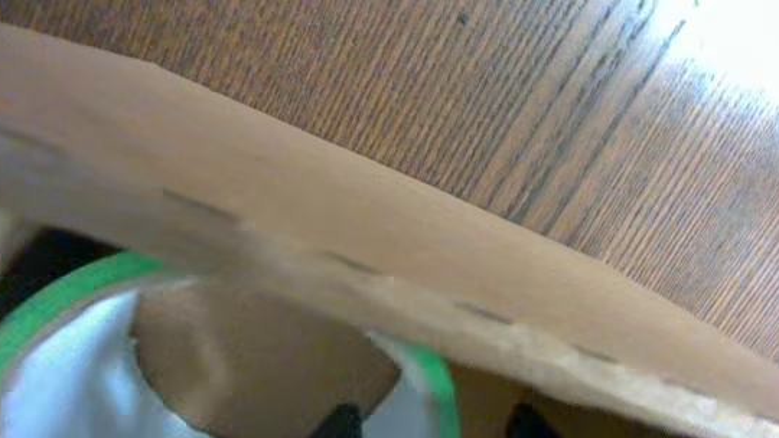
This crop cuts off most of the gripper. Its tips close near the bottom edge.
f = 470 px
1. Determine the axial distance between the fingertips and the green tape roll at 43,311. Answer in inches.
0.5in
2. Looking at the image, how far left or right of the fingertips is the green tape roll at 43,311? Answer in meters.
Left by 0.083m
